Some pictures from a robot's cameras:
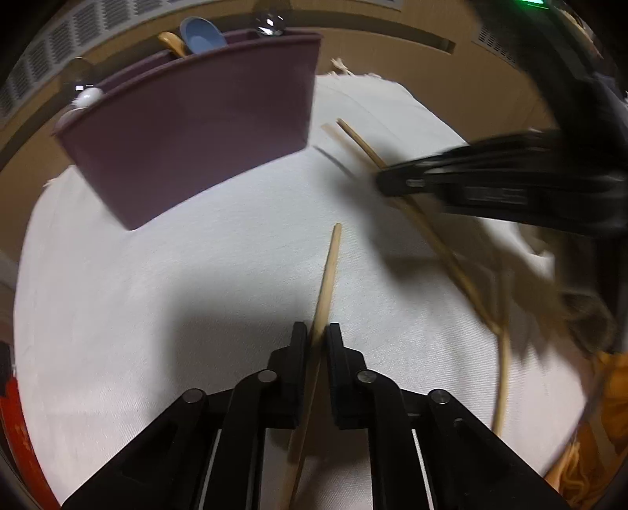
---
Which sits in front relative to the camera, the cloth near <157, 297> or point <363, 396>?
point <363, 396>
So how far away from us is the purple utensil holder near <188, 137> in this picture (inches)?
4.8 inches
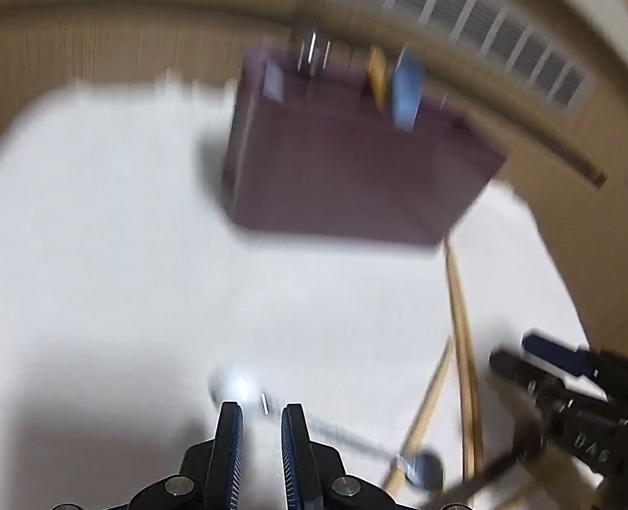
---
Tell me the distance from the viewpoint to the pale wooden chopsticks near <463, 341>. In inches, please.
9.6 inches
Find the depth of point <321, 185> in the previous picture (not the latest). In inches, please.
6.9 inches
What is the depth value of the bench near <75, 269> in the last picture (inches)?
7.0 inches
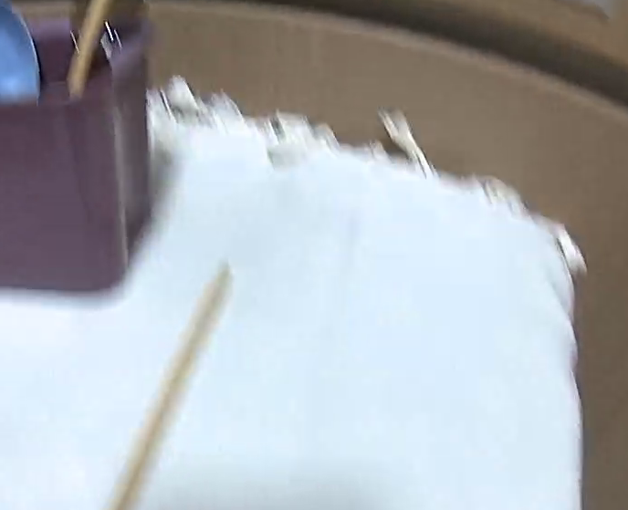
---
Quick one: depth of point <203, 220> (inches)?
11.1 inches
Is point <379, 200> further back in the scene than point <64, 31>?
yes
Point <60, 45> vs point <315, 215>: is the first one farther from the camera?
no
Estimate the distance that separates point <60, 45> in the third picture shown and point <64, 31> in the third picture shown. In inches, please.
0.3 inches
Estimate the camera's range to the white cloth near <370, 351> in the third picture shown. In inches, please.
9.1 inches
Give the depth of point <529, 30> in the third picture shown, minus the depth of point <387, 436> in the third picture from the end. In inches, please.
8.9 inches
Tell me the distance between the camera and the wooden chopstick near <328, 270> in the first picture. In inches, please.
5.7 inches
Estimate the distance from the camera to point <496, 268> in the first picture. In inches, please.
6.1 inches
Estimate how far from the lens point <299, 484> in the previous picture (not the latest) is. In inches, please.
2.7 inches
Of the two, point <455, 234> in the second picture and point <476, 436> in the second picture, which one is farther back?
point <455, 234> in the second picture
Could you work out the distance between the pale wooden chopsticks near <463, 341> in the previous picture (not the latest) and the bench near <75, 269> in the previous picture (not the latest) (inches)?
10.0 inches
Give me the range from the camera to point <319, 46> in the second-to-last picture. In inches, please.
8.5 inches
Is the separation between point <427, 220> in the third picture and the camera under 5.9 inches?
no
